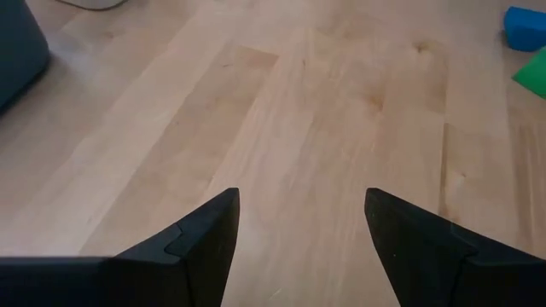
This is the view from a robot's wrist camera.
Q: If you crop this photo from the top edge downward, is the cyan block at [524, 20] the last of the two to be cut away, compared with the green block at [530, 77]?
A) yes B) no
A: B
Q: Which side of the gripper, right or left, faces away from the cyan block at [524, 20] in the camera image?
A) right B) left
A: B
